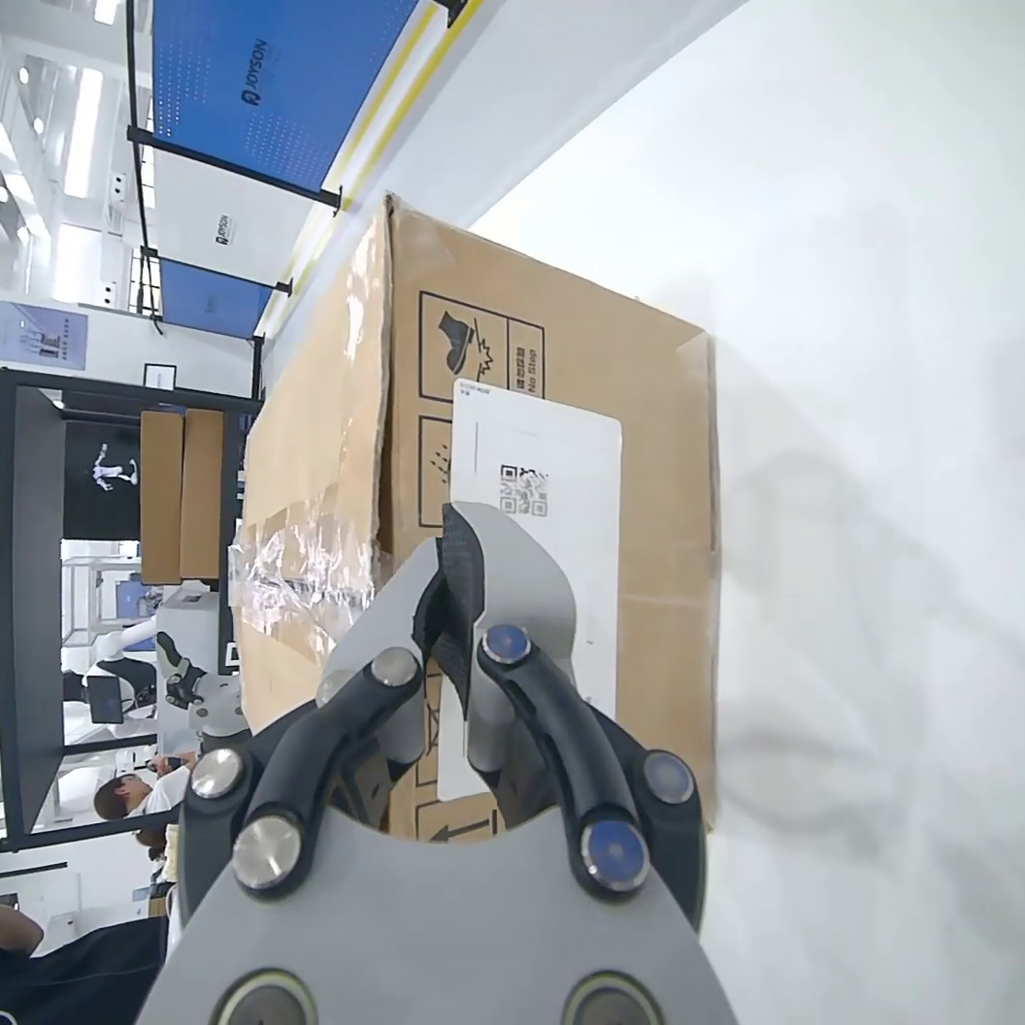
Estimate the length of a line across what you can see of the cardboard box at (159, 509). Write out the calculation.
Physical size ≈ 27.9 cm
Edges: (158, 584), (162, 413)
Apparent size = √((162 − 158)² + (584 − 413)²) = 171 px
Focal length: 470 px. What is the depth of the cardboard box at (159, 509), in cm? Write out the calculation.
Distance = focal length × physical size / apparent size = 470 × 27.9 / 171 = 76.7 cm
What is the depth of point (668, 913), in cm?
5.1
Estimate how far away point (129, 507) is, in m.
3.116
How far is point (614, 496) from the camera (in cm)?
18.5
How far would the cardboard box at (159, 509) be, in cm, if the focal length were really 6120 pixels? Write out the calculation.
Distance = focal length × physical size / apparent size = 6120 × 27.9 / 171 = 998.5 cm
